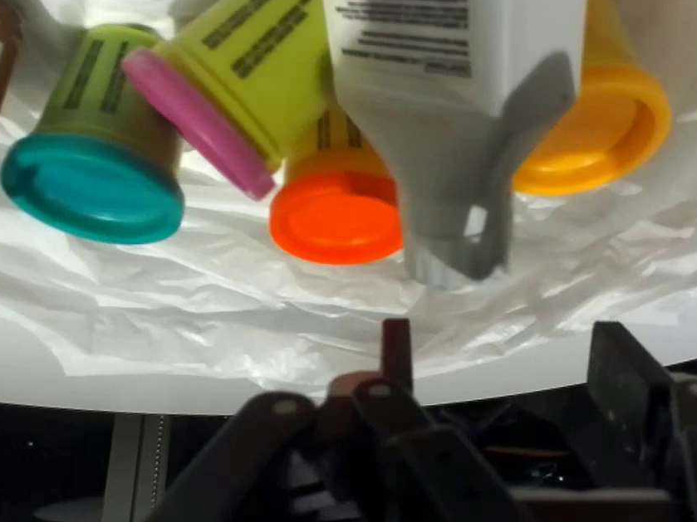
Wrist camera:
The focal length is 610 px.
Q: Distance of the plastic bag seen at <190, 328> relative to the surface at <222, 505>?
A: 7.4 inches.
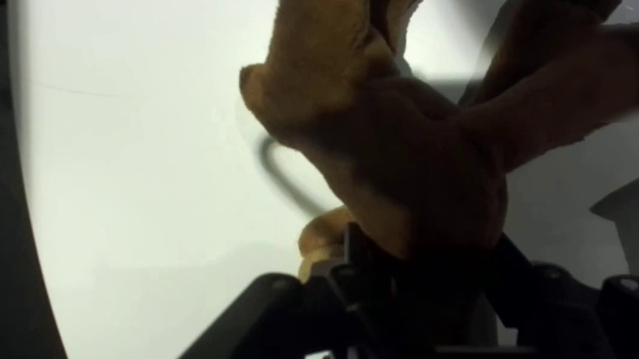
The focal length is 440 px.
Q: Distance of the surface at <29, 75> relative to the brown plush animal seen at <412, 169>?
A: 7.6 inches.
